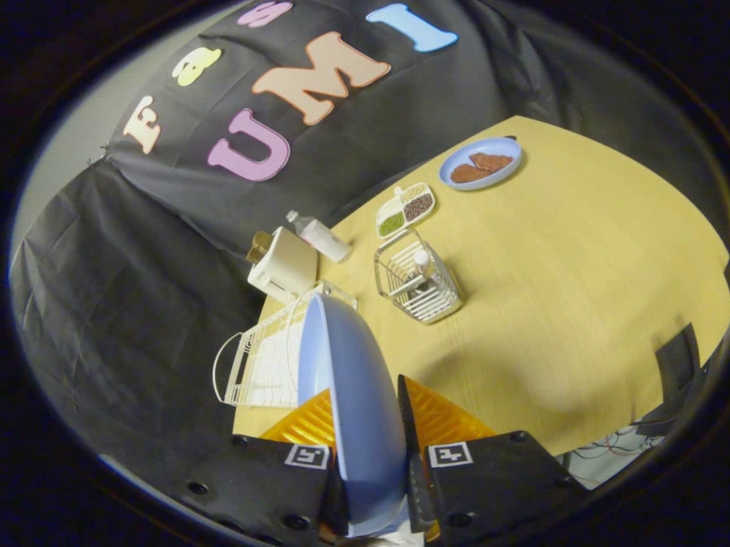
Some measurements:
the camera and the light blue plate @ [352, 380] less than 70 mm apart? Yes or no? no
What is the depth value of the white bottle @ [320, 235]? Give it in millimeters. 583 mm
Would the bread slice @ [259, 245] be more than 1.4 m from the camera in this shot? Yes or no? no
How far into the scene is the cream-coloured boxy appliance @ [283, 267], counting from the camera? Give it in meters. 0.613 m
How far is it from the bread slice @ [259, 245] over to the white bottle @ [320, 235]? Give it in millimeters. 211 mm
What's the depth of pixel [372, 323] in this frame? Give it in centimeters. 41.5 cm
